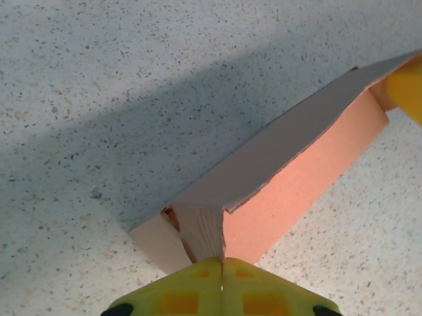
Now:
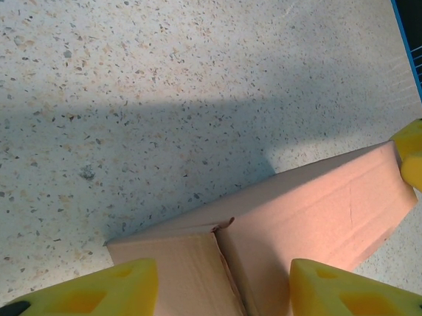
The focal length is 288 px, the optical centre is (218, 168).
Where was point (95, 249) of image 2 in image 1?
[118, 248]
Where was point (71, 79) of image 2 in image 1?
[63, 128]
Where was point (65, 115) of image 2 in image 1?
[66, 156]
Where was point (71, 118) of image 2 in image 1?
[72, 157]
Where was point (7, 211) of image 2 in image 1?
[48, 238]
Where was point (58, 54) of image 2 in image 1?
[48, 113]
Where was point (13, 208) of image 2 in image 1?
[51, 234]
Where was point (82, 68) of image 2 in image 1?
[68, 115]
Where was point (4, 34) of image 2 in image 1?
[7, 114]
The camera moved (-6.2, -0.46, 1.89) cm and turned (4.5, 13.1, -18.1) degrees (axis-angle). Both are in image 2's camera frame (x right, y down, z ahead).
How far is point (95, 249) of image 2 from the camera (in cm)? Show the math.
Same point in image 1: (118, 248)
Lens distortion: small
Without the rotation = (118, 248) rotated by (-4.5, -13.1, 18.1) degrees = (6, 233)
Parallax in x = 6 - 95 = -89 px
Pixels from centre = 6 - 218 = -212 px
Depth = (focal length * move right - pixels from centre * move ahead) / parallax = (288 * (-6.2) - (-212) * 1.89) / (-89) = (-1785.6 - (-400.68)) / (-89) = -1384.92 / (-89) = 15.6 cm
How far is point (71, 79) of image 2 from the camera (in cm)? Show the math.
Same point in image 1: (63, 128)
Lens distortion: small
Without the rotation = (63, 128) rotated by (-4.5, -13.1, 18.1) degrees = (-10, 82)
Parallax in x = -10 - 71 = -81 px
Pixels from centre = -10 - 218 = -228 px
Depth = (focal length * move right - pixels from centre * move ahead) / parallax = (288 * (-6.2) - (-228) * 1.89) / (-81) = (-1785.6 - (-430.92)) / (-81) = -1354.68 / (-81) = 16.7 cm
